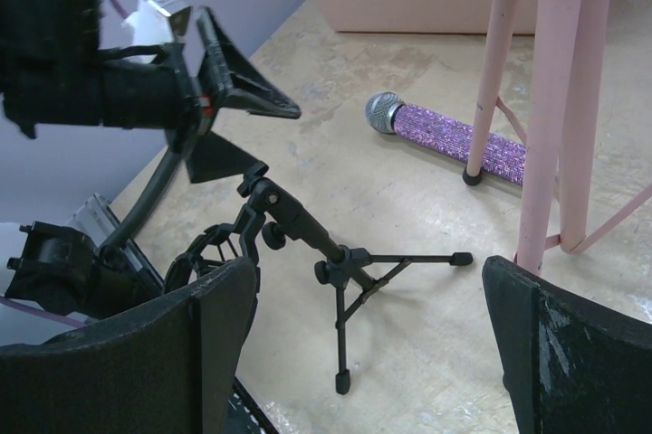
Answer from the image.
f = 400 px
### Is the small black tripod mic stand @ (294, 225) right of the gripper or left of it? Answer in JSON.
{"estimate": "left"}

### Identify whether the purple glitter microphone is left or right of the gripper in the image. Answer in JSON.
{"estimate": "right"}

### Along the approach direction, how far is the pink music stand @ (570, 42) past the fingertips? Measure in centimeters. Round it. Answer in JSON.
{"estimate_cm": 5}

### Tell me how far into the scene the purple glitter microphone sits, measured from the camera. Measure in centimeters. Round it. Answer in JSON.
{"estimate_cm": 44}

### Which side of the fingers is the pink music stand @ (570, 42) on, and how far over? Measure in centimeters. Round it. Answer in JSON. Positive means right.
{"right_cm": 7}

